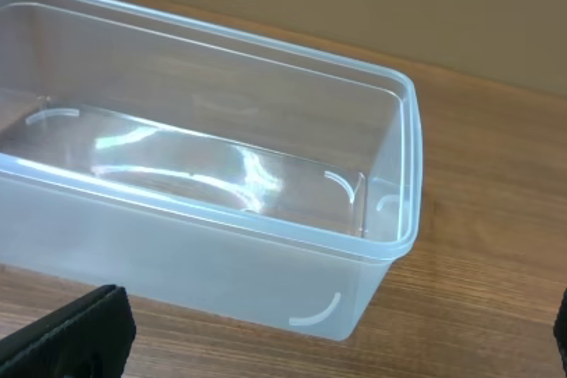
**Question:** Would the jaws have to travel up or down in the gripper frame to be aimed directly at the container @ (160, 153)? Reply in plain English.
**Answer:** You'd move down.

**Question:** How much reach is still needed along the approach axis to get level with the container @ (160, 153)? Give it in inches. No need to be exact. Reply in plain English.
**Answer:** 10 inches forward.

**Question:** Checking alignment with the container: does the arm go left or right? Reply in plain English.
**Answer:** Hmm, left.

